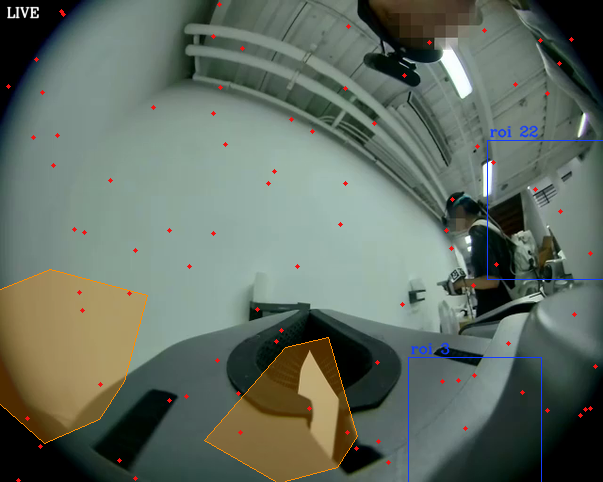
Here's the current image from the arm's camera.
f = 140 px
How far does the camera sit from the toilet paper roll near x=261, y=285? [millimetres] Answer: Around 534 millimeters.
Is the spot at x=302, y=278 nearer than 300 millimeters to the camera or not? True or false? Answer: False.
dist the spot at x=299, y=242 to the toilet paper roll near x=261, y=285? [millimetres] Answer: Around 290 millimeters.
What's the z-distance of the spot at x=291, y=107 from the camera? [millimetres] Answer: Around 1025 millimeters.
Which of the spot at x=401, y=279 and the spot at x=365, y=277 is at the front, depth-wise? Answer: The spot at x=365, y=277.
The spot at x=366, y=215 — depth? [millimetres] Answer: Around 1113 millimeters.
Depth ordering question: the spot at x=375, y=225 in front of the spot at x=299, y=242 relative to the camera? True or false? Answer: False.
